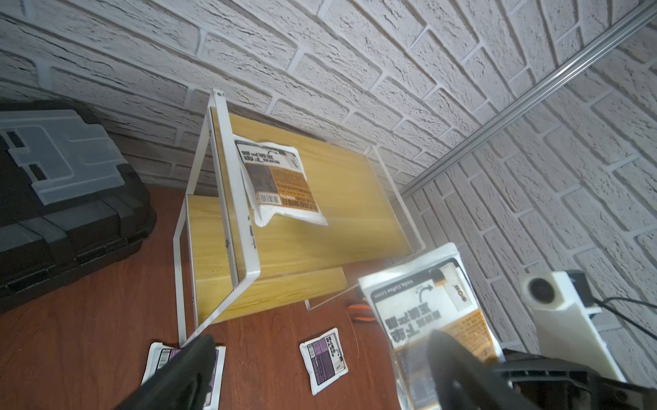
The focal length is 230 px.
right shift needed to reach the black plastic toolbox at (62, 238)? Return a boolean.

False

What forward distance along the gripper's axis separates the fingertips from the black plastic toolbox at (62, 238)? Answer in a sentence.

The forward offset of the black plastic toolbox at (62, 238) from the gripper's fingertips along the gripper's axis is 7 inches.

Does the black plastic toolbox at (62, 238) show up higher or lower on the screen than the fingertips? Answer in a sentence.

In the picture, the black plastic toolbox at (62, 238) appears higher than the fingertips.

